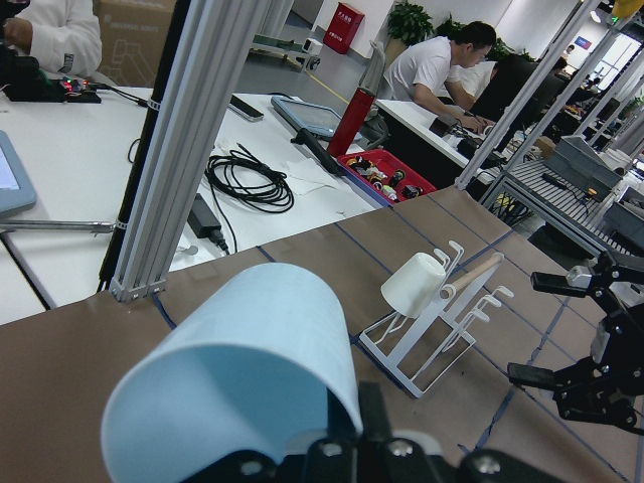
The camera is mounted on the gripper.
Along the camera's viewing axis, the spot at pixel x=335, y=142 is 1581 millimetres out.
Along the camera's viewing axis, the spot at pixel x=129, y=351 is 549 millimetres out.
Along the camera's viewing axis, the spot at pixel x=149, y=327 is 594 millimetres out.
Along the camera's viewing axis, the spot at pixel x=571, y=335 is 1044 millimetres out.
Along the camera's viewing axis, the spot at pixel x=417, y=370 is 742 millimetres out.
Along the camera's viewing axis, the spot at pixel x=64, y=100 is 1200 millimetres out.
